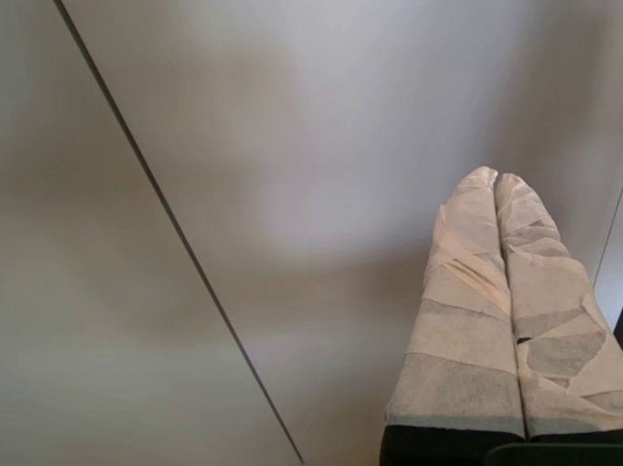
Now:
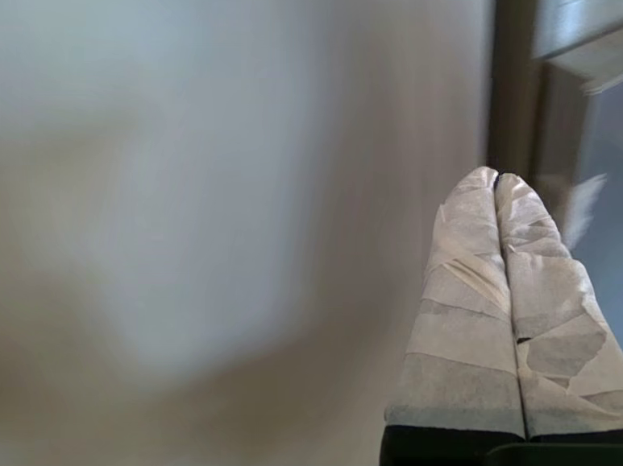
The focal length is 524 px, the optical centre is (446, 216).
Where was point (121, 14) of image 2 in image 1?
out of view
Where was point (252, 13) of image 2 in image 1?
out of view
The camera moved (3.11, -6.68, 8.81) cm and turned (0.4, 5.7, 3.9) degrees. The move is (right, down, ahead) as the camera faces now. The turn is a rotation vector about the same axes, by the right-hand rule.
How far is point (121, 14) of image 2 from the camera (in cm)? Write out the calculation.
In image 1: out of view, so can't triangulate
Depth by eye ≈ 25.2 cm
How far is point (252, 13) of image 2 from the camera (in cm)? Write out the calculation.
In image 1: out of view, so can't triangulate
Depth by eye ≈ 27.6 cm
